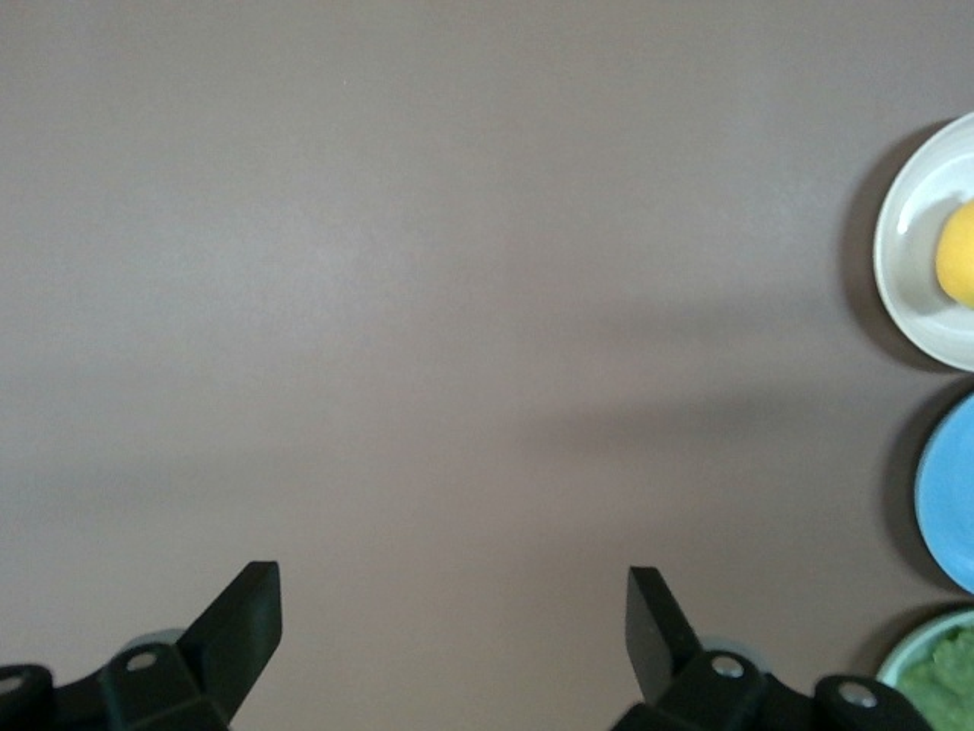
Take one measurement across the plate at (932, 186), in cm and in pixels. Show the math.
True size ~ 15.1 cm
Edges: (923, 145), (923, 349)
Apparent size = 349 - 145 = 204 px
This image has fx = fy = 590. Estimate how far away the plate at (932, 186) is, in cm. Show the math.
Distance = focal length * true size / apparent size = 590 * 15.1 / 204 = 43.7 cm
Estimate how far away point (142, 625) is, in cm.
50.8
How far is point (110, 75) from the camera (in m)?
0.45
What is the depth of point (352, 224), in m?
0.46
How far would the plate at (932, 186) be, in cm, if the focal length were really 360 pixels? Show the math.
Distance = focal length * true size / apparent size = 360 * 15.1 / 204 = 26.6 cm
